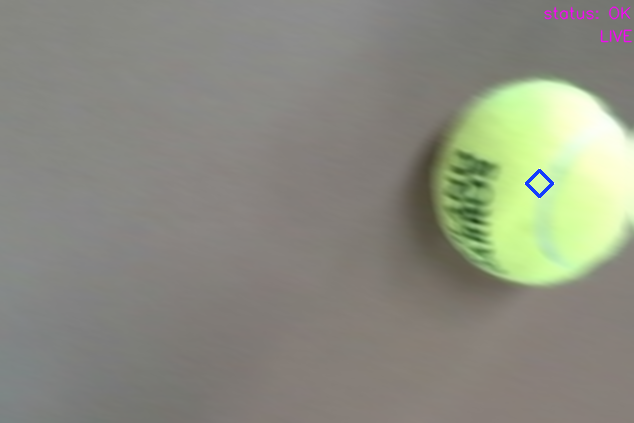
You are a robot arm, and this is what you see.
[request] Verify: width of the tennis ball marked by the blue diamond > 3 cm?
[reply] Yep
